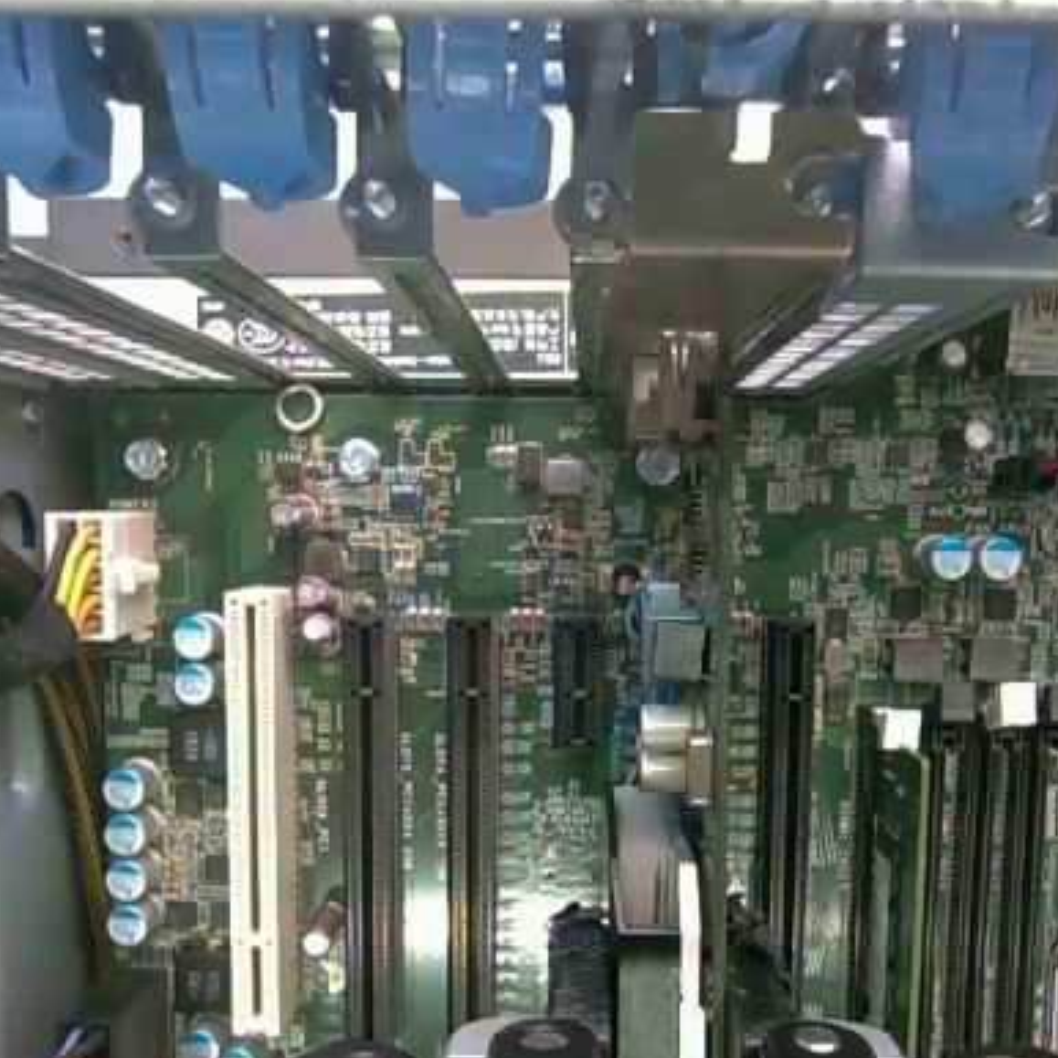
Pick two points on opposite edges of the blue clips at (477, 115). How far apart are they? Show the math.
Physical size ≈ 1.1 cm
Opposite edges: (410, 119), (544, 112)
Size in pixels = sqrt((544 - 410)^2 + (119 - 112)^2) = 134 px
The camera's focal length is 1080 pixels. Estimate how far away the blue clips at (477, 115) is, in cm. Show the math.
Distance = focal length * physical size / size in pixels = 1080 * 1.1 / 134 = 8.9 cm
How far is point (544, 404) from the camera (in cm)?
21.0
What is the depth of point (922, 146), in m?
0.091
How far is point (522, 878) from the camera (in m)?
0.217
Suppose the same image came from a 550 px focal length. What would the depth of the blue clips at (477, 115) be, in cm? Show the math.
Distance = focal length * physical size / size in pixels = 550 * 1.1 / 134 = 4.5 cm
